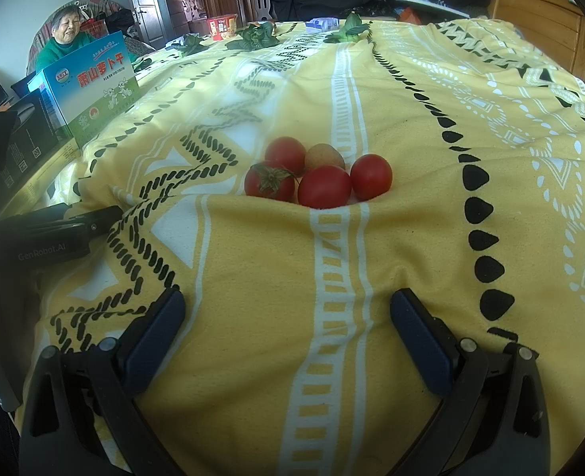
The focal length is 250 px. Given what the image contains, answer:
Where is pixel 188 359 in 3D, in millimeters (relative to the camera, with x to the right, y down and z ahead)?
(-38, 46, 77)

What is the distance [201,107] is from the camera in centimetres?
24.9

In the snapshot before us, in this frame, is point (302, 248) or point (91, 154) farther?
point (91, 154)

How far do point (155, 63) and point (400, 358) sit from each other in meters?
1.001

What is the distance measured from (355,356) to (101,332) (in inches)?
4.25

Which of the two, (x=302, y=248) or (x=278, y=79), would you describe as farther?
(x=278, y=79)

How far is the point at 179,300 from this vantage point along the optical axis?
0.091 meters

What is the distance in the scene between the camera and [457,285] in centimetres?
9.2

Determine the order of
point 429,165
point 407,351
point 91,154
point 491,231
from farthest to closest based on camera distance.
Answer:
point 91,154 → point 429,165 → point 491,231 → point 407,351

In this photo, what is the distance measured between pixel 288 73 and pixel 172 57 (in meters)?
0.727

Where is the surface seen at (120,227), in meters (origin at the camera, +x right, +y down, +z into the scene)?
(-0.112, -0.006, 0.131)

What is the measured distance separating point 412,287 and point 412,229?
0.105ft

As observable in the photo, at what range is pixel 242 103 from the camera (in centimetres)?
24.2

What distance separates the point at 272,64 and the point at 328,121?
24.9cm

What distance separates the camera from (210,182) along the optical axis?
0.153 metres

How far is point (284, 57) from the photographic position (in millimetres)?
381

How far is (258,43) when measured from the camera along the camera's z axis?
0.464 metres

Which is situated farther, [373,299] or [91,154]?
[91,154]

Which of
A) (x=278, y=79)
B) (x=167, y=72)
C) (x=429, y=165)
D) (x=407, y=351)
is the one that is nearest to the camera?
(x=407, y=351)

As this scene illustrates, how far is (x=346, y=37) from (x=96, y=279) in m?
0.672

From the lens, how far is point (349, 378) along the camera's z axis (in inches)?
2.82

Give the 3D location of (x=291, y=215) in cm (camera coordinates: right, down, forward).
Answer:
(0.0, -1.1, 11.4)

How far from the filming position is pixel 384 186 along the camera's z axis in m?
0.121
